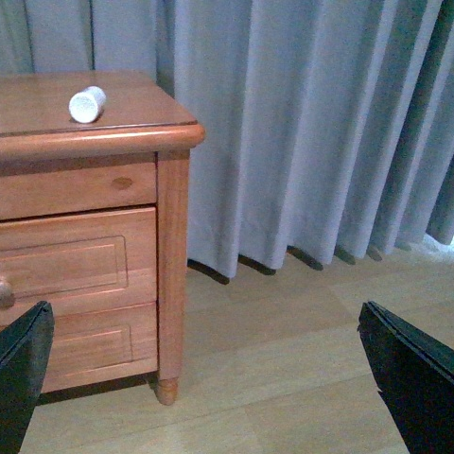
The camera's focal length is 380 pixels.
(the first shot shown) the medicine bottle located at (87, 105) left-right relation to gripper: Left
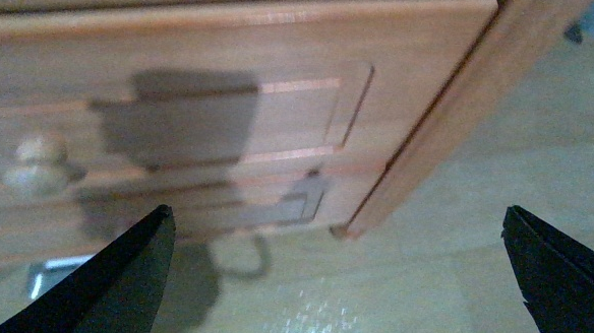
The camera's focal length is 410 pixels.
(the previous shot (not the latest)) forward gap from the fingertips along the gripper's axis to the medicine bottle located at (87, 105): 33 centimetres
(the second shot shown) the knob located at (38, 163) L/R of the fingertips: Left
